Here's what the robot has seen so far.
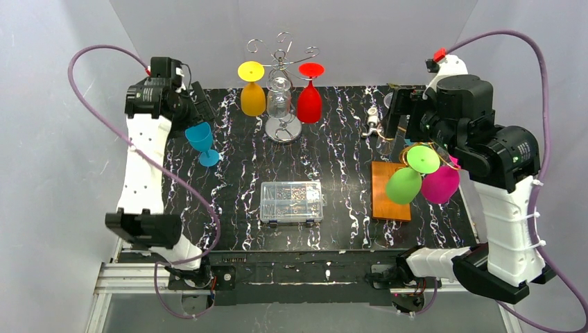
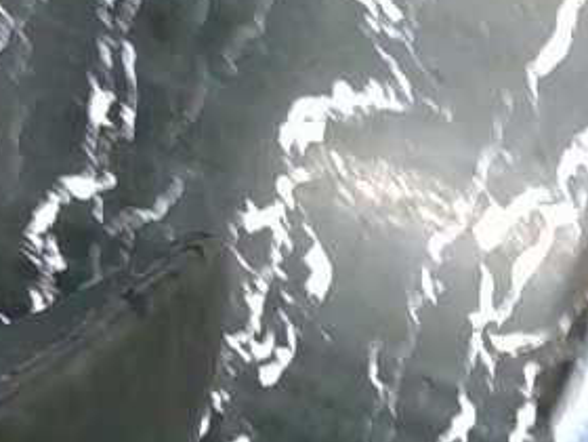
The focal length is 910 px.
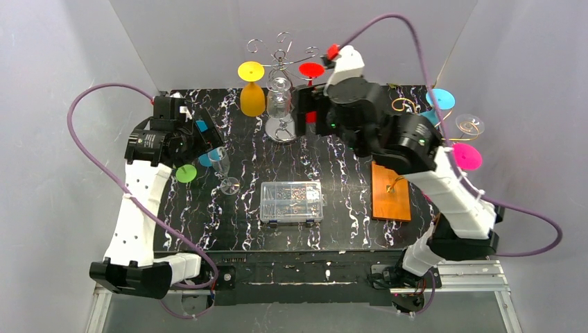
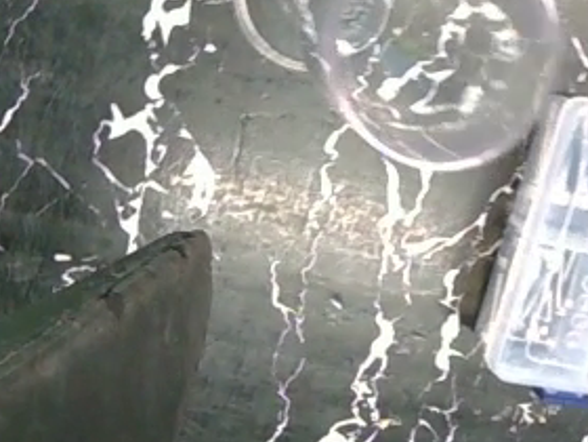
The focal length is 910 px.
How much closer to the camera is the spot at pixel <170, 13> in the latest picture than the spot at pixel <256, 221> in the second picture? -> 61 mm
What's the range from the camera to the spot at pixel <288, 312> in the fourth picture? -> 437 mm
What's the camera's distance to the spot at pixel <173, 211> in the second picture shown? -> 452 mm
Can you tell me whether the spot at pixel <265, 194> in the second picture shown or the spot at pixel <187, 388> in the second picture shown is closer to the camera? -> the spot at pixel <187, 388> in the second picture shown
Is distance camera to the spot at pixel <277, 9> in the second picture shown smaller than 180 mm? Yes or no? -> no
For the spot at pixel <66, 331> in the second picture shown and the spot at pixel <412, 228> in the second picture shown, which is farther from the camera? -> the spot at pixel <412, 228> in the second picture shown
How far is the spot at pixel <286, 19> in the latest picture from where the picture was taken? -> 397 mm
